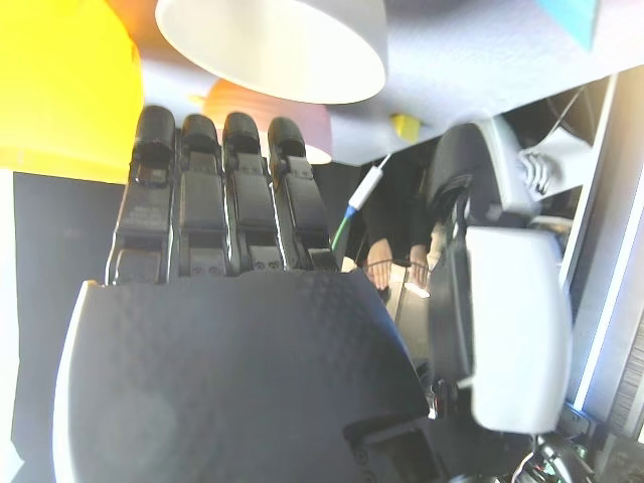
### how far between pixel column 624, row 460 and pixel column 106, row 28
Give it in cm.
62.1 centimeters

### how far between pixel column 549, row 43 and pixel column 56, row 140
Give it in cm.
31.8 centimeters

### how far between pixel column 609, row 20 and pixel column 544, row 28
Give it in cm.
3.5 centimeters

### Quick one: how much further out is pixel column 521, row 59 than pixel column 609, row 20? Give it in cm.
6.0 centimeters

